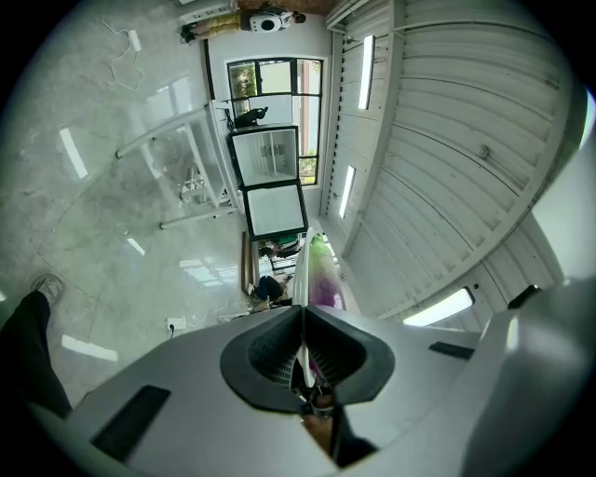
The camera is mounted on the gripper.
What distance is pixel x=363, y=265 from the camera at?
About 3.31m.
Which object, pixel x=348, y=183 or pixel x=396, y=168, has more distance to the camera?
Pixel x=348, y=183.
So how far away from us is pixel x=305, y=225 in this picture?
About 1.11m.
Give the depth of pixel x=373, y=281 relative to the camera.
About 2.94m.
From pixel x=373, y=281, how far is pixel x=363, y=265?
About 0.49m.
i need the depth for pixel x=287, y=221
About 1.08m.
